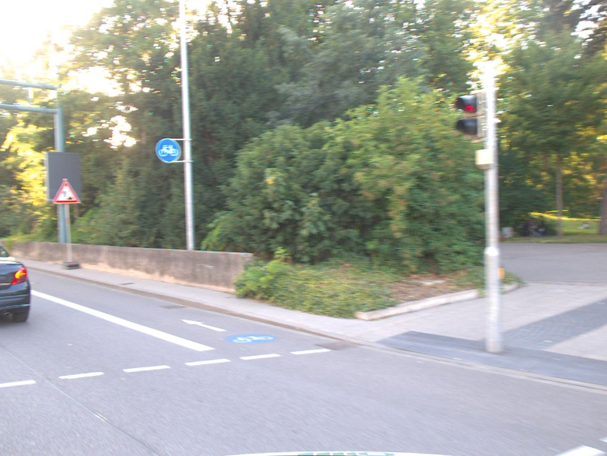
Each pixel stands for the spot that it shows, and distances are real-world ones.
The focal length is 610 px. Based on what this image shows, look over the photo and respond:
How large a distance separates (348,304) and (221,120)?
905 centimetres

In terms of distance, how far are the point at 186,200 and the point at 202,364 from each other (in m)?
10.5

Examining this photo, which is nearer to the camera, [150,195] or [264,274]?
[264,274]

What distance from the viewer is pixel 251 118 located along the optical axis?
18.2 metres

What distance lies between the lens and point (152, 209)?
20.9 metres

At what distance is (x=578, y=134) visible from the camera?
90.7ft

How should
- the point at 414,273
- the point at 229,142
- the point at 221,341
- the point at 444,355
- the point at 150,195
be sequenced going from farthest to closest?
the point at 150,195 → the point at 229,142 → the point at 414,273 → the point at 221,341 → the point at 444,355

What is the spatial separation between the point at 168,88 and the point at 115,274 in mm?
5641

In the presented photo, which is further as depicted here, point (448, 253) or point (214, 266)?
point (214, 266)

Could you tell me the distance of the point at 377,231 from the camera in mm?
12940

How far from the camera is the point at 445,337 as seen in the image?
8651mm

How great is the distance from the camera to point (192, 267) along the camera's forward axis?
14.7m

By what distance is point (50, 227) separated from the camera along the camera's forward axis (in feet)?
105

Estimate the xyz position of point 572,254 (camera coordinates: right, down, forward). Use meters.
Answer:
(9.25, 0.87, 20.90)

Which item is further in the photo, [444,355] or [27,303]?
[27,303]

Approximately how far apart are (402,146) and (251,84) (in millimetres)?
6524

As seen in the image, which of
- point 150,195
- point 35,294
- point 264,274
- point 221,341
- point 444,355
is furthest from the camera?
point 150,195

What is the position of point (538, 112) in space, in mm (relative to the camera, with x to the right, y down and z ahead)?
(10668, -5008, 27618)

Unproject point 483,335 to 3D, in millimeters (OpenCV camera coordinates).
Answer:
(2530, 1437, 8583)

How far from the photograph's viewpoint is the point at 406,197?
475 inches

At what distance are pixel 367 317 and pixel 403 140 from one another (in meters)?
4.71

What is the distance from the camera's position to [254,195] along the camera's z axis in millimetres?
13537

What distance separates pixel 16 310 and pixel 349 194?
655cm
